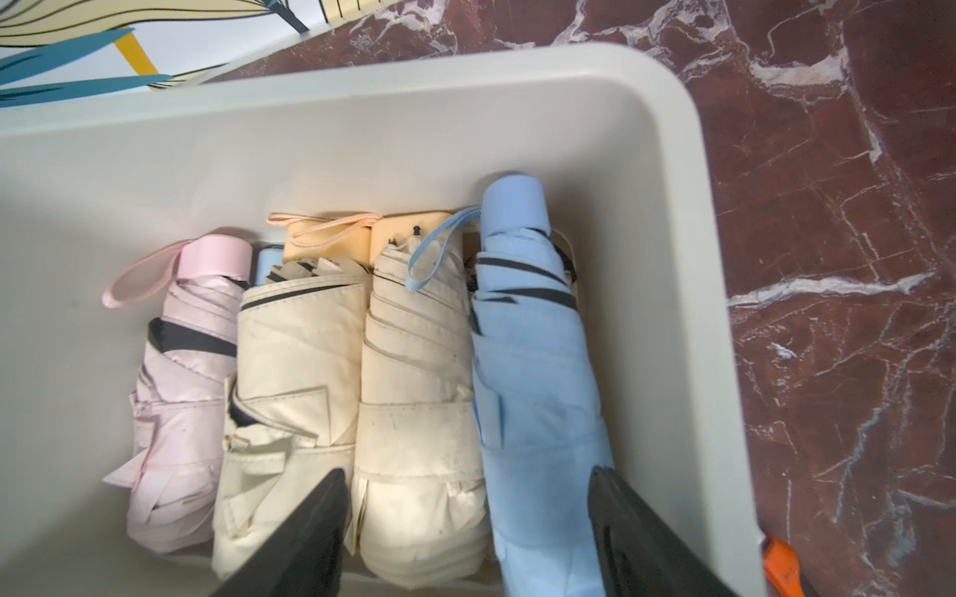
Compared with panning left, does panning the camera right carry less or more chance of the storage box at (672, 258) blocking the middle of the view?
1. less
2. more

2

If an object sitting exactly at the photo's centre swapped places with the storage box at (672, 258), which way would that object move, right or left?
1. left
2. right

2

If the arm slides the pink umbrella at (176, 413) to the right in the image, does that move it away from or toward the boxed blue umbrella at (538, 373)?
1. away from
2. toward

2

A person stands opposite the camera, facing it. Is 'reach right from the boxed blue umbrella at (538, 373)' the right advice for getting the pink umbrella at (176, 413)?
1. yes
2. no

1

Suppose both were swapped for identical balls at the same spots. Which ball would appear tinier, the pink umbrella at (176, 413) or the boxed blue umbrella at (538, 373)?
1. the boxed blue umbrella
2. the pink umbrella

2

